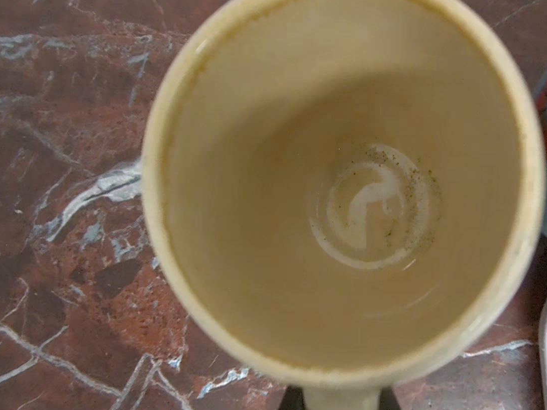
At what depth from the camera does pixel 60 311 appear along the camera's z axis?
0.682 ft

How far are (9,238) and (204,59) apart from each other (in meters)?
0.19

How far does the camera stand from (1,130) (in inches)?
8.87

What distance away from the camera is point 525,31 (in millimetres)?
132

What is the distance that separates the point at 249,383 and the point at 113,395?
7.4 cm

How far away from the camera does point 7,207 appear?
0.22 metres

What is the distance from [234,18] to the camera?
8.0cm

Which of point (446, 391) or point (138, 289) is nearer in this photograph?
point (446, 391)

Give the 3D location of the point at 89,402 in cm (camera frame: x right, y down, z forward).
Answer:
(-9.1, 9.6, 20.0)

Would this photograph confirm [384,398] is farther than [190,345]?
No

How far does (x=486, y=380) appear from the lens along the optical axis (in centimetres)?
13.2

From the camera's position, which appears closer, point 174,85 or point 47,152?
point 174,85

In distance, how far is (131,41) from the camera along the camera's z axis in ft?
0.66

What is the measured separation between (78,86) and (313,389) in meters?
0.20

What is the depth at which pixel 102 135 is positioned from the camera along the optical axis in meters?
0.20

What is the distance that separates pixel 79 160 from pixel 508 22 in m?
0.22

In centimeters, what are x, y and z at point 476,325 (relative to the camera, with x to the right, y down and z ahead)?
(4.0, 2.3, 6.0)

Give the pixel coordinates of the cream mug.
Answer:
(341,181)
